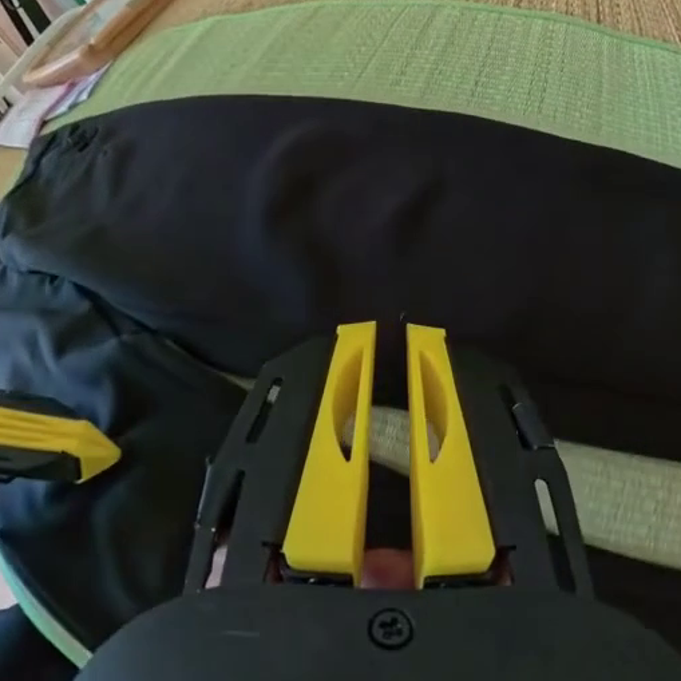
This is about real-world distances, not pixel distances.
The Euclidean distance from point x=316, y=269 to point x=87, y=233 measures 0.298 m.
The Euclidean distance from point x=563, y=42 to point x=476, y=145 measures 0.208 m.
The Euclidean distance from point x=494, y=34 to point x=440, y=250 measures 0.295 m.
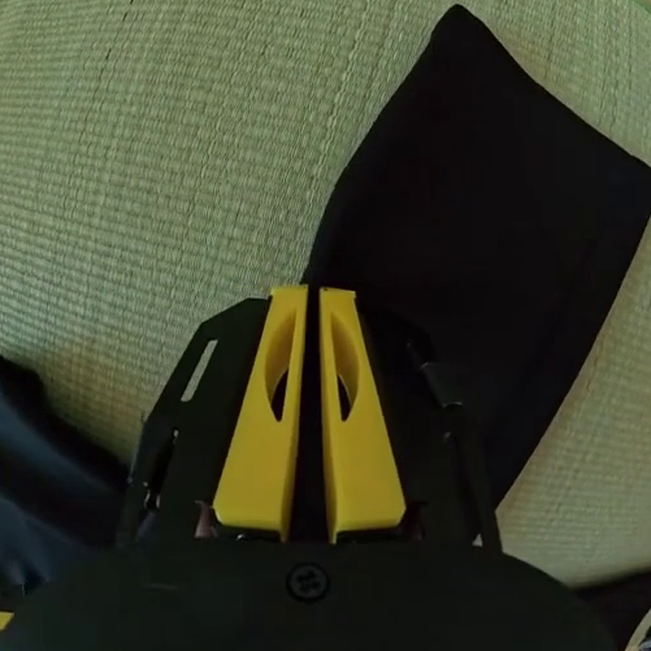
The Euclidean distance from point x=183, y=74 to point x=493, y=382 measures 0.290 m.
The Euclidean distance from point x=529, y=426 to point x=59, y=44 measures 0.462 m.
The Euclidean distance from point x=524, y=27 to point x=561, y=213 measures 0.139 m.
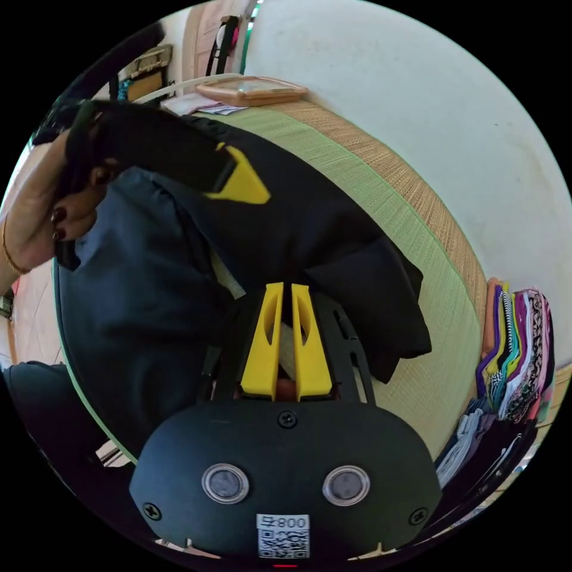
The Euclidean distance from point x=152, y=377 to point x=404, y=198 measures 0.665 m.
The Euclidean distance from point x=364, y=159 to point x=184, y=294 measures 0.568 m.
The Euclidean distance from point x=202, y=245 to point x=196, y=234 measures 0.019 m.
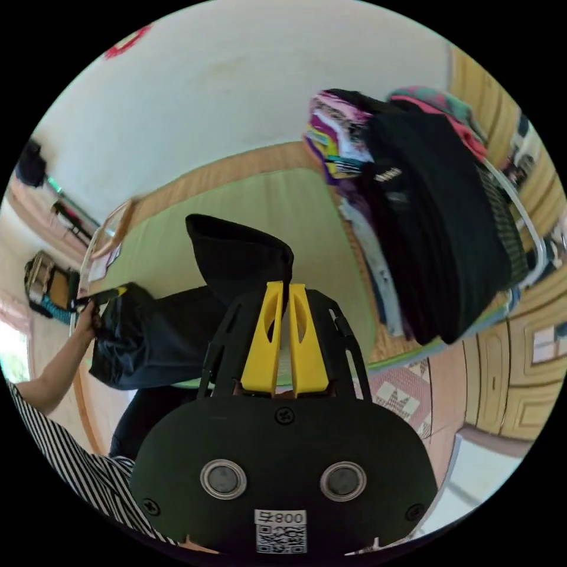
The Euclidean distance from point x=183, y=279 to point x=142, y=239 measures 0.473 m.
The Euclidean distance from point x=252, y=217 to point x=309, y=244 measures 0.241 m.
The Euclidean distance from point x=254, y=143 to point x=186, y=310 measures 0.938 m.
